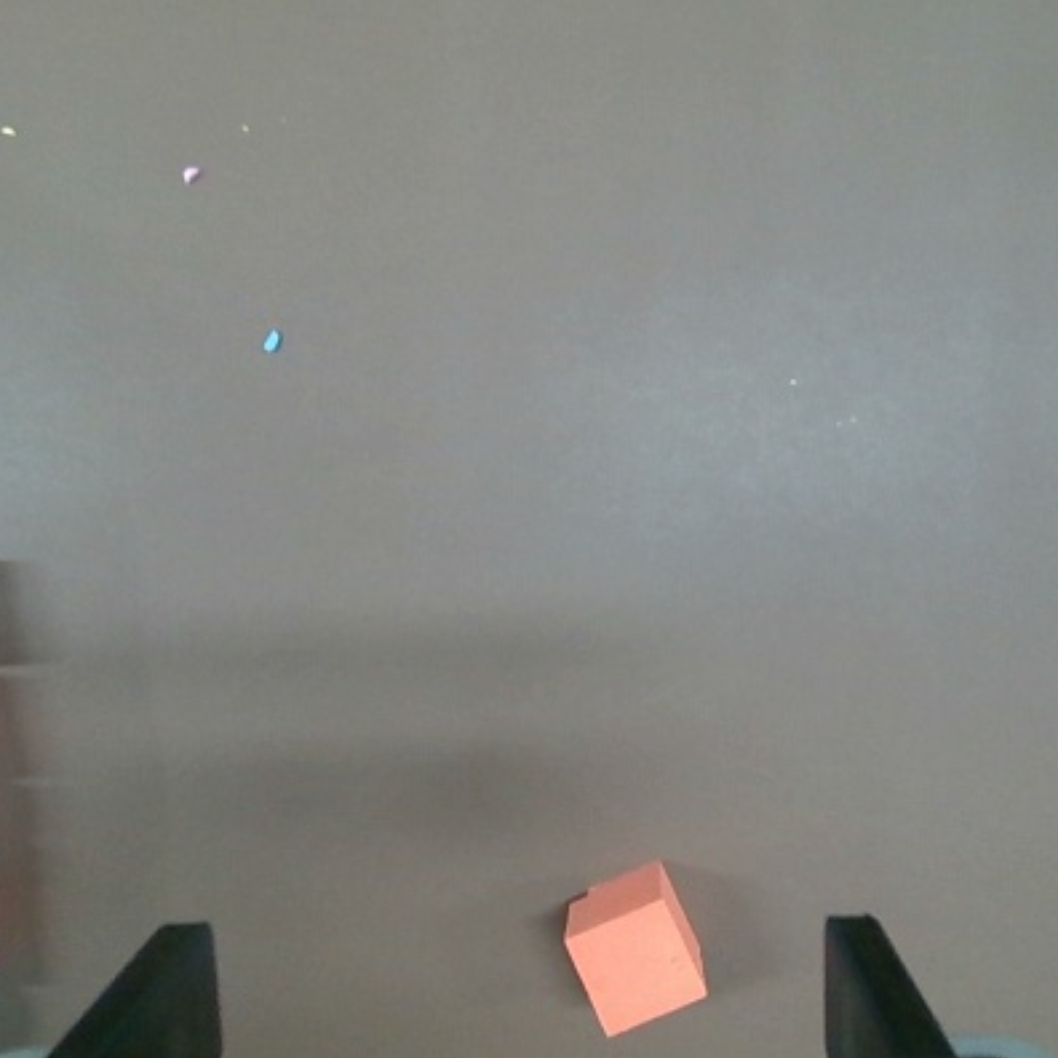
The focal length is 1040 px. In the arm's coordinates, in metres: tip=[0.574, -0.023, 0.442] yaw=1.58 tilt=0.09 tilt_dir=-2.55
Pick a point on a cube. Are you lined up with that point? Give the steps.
Cube: at (634, 952)
Where the gripper would land: (606, 626)
Gap right in the picture ≈ 0.014 m
Gap up in the picture ≈ -0.170 m
Picture right, in the arm's axes = (cos(yaw), sin(yaw)) = (cos(1.58), sin(1.58)) = (-0.009, 1.000)
Picture up, in the arm's axes = (-sin(yaw), cos(yaw)) = (-1.000, -0.009)
Move = gap right × picture right + gap up × picture up = 0.014 × (-0.009, 1.000) + (-0.170) × (-1.000, -0.009) = (0.170, 0.016) m
New position = tip + move = (0.574, -0.023) + (0.170, 0.016) = (0.744, -0.007) m
Length of the move = √(0.170² + 0.016²) = 0.171 m
Lined up (within 0.02 m)? 0.171 ≥ 0.02, so no
